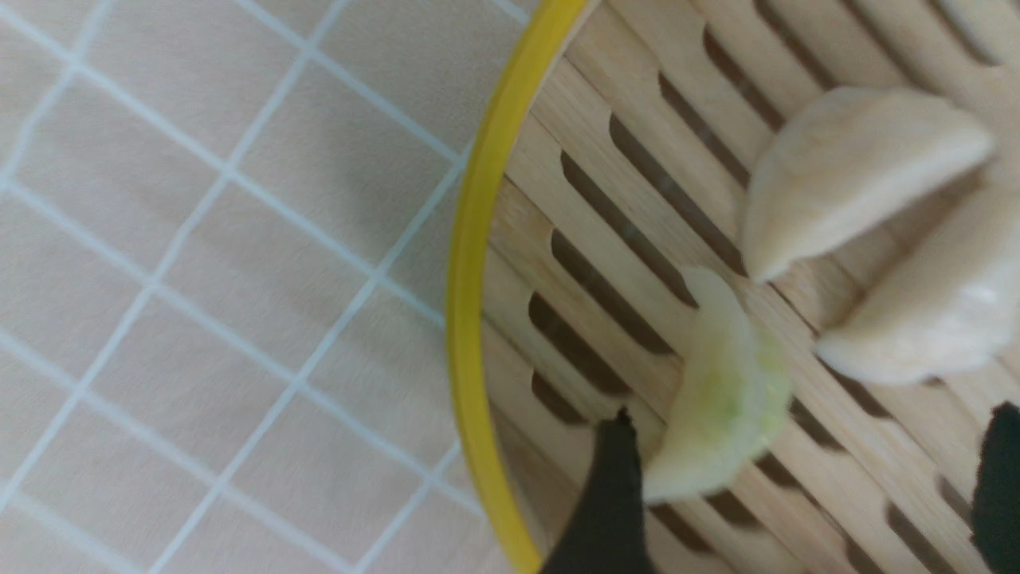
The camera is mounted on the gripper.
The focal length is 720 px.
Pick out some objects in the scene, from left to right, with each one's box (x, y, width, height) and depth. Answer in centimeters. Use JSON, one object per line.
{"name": "bamboo steamer tray", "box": [447, 0, 573, 574], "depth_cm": 16.8}
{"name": "white dumpling", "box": [643, 267, 149, 237], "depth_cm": 16.2}
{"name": "white dumpling", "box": [741, 87, 252, 196], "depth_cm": 15.5}
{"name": "white dumpling", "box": [817, 187, 203, 197], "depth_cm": 15.9}

